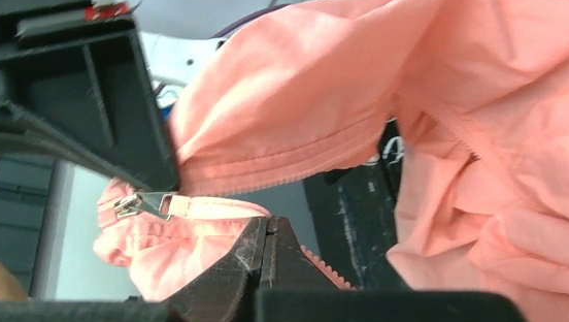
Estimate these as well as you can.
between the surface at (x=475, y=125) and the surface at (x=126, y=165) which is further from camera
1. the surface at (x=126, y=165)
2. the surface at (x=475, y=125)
2.
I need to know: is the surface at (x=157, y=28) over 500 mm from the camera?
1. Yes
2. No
1.
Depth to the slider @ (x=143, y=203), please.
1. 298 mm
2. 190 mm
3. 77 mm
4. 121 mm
2.
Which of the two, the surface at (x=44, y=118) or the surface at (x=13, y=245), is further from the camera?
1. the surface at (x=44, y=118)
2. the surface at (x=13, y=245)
2.
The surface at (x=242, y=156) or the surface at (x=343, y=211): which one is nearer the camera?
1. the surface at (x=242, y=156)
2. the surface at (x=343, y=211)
1.
